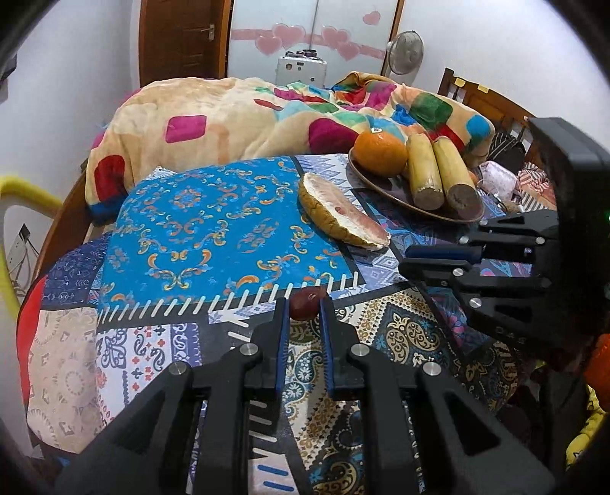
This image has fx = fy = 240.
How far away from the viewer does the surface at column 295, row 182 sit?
I'd say 26 cm.

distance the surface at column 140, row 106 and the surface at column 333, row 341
About 68 cm.

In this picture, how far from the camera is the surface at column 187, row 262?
It's roughly 16 cm from the lens.

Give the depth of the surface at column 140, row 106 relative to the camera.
Estimated at 41 cm.

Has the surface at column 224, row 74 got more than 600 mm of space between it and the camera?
Yes

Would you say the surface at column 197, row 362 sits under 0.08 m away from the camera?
No

